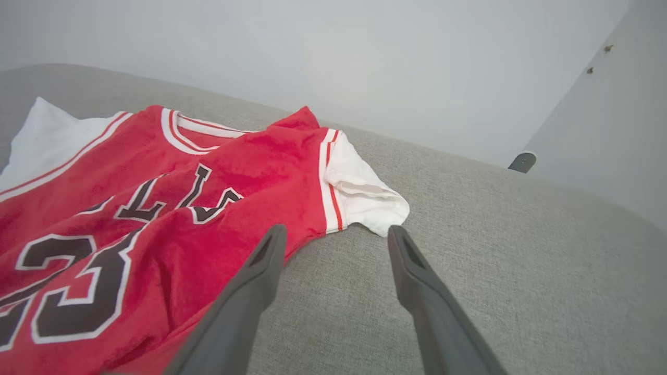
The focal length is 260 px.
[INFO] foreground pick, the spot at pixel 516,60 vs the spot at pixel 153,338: the spot at pixel 153,338
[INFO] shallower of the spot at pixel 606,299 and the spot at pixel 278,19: the spot at pixel 606,299
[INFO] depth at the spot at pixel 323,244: 22 centimeters
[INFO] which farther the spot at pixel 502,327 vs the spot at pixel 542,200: the spot at pixel 542,200
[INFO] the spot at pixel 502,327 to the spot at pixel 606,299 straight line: 12 centimeters
